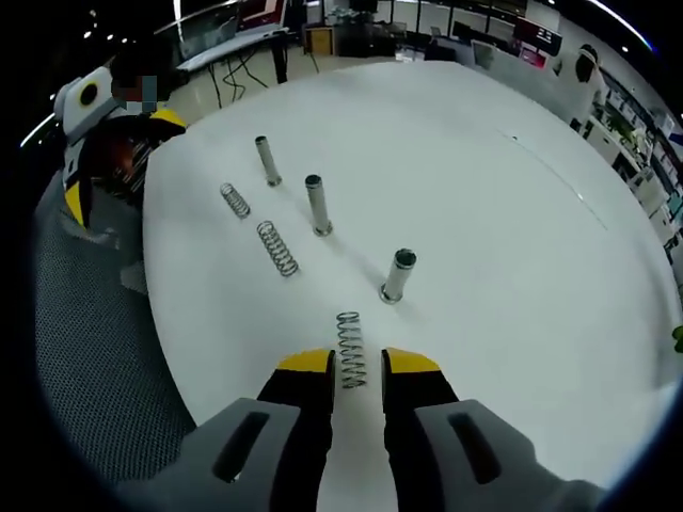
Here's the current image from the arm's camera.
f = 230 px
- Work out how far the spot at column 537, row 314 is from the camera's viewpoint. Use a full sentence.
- From the lens, the spot at column 537, row 314 is about 14.4 centimetres away.
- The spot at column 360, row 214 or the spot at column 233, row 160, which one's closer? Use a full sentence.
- Looking at the spot at column 233, row 160 and the spot at column 360, row 214, what sits nearer the lens is the spot at column 360, row 214.
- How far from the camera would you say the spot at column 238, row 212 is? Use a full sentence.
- Along the camera's viewing axis, the spot at column 238, row 212 is 20.5 centimetres out.
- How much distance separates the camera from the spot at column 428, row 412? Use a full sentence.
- Measured from the camera, the spot at column 428, row 412 is 5.4 centimetres away.
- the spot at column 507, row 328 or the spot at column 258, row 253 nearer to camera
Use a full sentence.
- Checking the spot at column 507, row 328 against the spot at column 258, row 253, the one with less depth is the spot at column 507, row 328.
